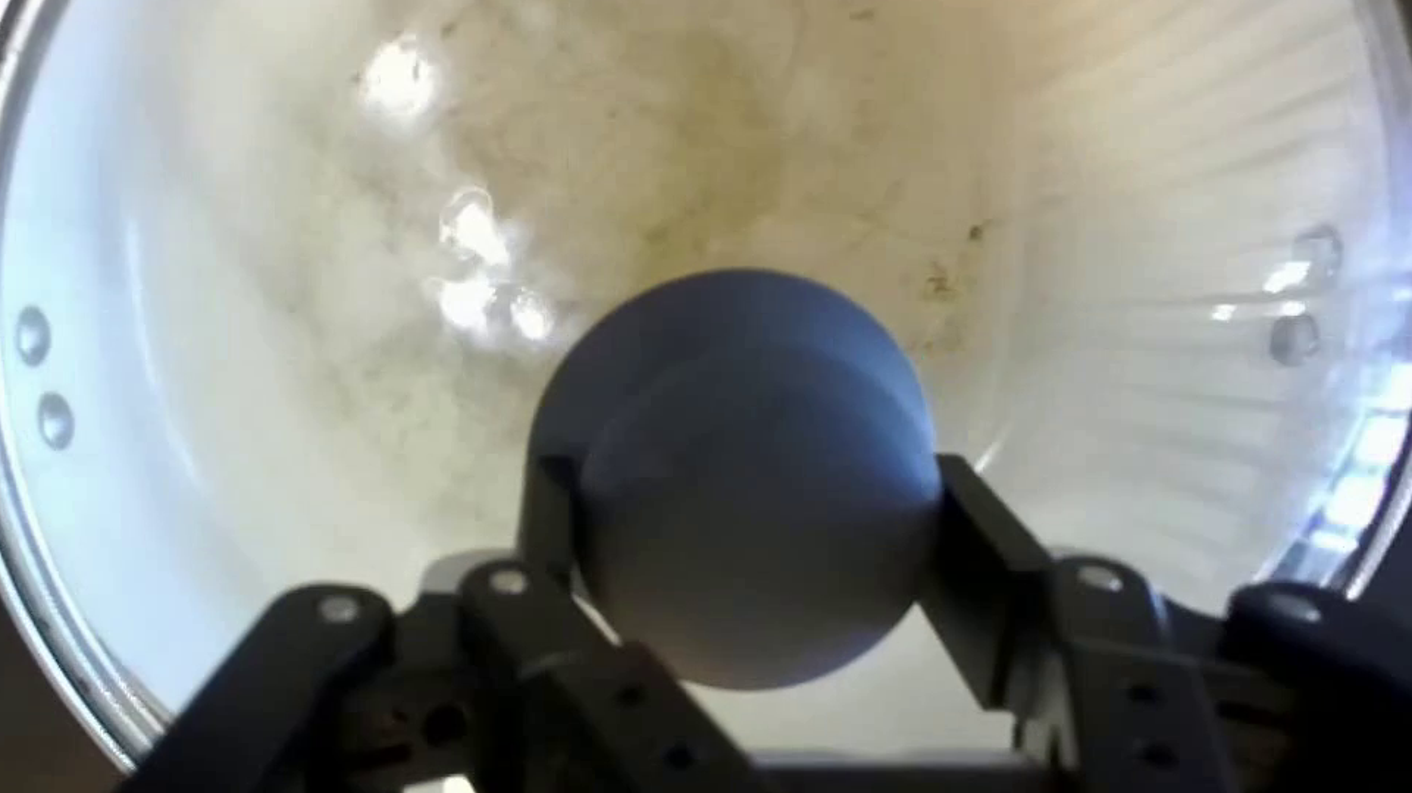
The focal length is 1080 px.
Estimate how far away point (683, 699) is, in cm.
9.5
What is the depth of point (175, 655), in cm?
21.5
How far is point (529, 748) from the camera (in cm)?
10.2
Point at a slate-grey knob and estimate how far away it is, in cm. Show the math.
Pixel: (758, 516)
Edge pixels: (567, 356), (920, 595)
Apparent size = √((920 − 567)² + (595 − 356)²) = 426 px
Physical size ≈ 6.2 cm
Distance = focal length × physical size / apparent size = 1080 × 6.2 / 426 = 15.7 cm
